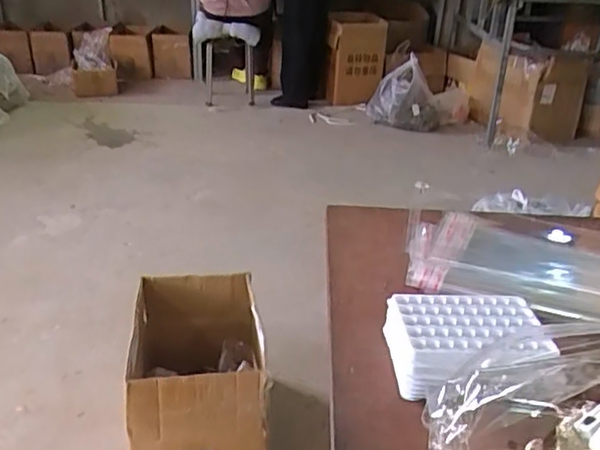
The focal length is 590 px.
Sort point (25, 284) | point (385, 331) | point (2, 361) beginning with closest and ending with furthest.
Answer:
point (385, 331)
point (2, 361)
point (25, 284)

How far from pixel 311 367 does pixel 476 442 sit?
3.819 ft

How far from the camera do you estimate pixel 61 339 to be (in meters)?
1.692

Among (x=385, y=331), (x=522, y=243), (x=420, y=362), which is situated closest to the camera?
(x=420, y=362)

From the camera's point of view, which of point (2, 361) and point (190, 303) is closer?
point (190, 303)

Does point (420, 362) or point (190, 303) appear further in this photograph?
point (190, 303)

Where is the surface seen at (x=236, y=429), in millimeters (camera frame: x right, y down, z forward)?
(-119, 384, 1103)

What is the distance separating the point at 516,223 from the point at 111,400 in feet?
3.530

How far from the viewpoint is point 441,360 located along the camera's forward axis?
0.483 metres

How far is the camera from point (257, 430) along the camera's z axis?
1.113 m

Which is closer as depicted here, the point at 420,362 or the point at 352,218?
the point at 420,362

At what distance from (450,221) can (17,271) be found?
1.811m

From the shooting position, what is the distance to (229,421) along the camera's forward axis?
1092mm

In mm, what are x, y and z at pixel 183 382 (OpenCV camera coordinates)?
(-219, 297, 1100)

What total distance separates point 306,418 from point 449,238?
84.4 cm

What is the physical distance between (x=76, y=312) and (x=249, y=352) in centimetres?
84.8

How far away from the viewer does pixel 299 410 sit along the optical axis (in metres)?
1.454

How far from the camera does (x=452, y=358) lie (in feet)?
1.577

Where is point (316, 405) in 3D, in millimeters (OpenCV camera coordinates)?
(40, 443, 1456)

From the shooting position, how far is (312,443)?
1335 mm

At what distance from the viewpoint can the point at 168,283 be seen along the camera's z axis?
56.83 inches

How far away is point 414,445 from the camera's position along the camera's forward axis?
17.80 inches

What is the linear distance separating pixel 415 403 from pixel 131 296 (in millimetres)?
1427
